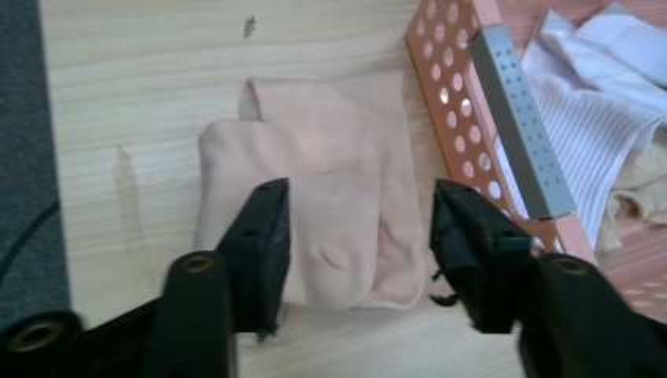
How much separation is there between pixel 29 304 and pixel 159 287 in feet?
2.551

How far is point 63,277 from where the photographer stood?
0.719 metres

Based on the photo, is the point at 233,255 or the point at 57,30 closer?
the point at 233,255

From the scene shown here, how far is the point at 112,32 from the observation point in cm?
19.5

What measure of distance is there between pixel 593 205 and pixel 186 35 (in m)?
0.260

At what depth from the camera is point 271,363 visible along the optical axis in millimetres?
173

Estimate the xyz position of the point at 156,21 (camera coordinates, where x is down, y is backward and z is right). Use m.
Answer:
(-0.100, -0.201, -0.105)

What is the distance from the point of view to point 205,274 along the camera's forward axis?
0.066 meters

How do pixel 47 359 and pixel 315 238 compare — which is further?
pixel 315 238

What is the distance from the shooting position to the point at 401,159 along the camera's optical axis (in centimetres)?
19.2

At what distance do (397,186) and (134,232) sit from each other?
0.460 feet

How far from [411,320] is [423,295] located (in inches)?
0.62

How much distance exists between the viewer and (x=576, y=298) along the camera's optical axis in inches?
2.37

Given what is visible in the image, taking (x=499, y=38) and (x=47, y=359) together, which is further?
(x=499, y=38)

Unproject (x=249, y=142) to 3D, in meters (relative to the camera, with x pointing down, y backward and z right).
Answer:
(-0.023, -0.168, -0.041)

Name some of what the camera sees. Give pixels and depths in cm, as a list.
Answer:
- basket wall (464, 101): 18.0 cm
- white socks (598, 101): 20.0 cm
- peach sock (329, 196): 17.2 cm

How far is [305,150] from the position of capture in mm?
185

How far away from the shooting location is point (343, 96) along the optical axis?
0.197 m
